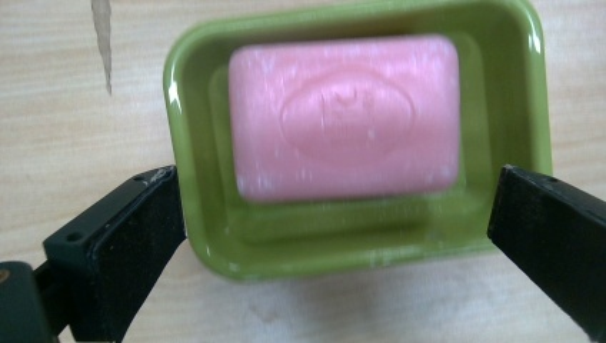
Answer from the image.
What's the camera's distance to the green soap dish at (358, 250)? Measure in cm. Roughly is fine.
=> 11 centimeters
ok so the surface at (578, 62) and the surface at (398, 72), which one is further away from the camera in this shot
=> the surface at (578, 62)
Could you estimate how far the surface at (42, 259) is from the camera? Measure in cm. Roughly is fine.
=> 15 centimeters
Now determine: the surface at (523, 206) or the surface at (39, 113), which is farther from the camera?
=> the surface at (39, 113)
The surface at (67, 163) is how far from the camera? Measure in cm. Roughly is fine.
=> 14 centimeters
How far from the camera would you say the surface at (183, 75) is? Measure in cm. Roughly is fine.
=> 10 centimeters
Estimate the true distance between the surface at (67, 163) and the green soap dish at (358, 250). Measure in cm. Roughly is fine.
=> 14 centimeters
